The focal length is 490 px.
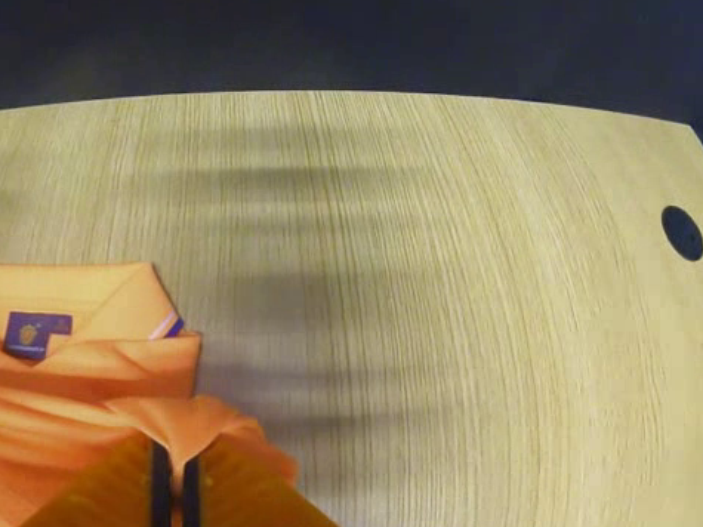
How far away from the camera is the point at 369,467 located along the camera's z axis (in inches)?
9.22

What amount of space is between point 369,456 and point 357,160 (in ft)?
0.68

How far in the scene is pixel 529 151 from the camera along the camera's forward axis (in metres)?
0.35

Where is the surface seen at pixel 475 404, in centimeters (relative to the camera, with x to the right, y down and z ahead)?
(7.9, 9.1, 26.3)

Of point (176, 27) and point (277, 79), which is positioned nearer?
point (176, 27)

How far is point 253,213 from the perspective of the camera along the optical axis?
280 mm

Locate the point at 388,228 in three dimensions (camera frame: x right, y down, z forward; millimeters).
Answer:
(24, -24, 294)

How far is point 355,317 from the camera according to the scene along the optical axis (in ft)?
0.87

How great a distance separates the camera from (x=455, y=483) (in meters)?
0.24

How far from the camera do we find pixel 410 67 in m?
0.33

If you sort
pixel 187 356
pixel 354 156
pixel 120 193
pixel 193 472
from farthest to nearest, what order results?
pixel 354 156, pixel 120 193, pixel 187 356, pixel 193 472

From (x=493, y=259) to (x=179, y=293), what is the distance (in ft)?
0.65

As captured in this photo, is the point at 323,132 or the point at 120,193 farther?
the point at 323,132

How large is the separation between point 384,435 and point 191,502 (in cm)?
16.0

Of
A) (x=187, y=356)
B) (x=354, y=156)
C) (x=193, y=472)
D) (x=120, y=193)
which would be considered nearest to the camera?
(x=193, y=472)

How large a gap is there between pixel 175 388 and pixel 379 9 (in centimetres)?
29.0

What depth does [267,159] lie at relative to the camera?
301 mm

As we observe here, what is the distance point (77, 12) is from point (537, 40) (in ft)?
1.12

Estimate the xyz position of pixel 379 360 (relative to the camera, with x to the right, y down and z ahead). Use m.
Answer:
(0.018, 0.059, 0.259)

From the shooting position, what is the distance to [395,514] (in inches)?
8.96

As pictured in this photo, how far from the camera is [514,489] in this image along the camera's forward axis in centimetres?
24.9

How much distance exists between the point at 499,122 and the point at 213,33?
234mm

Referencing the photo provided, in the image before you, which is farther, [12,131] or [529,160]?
[529,160]
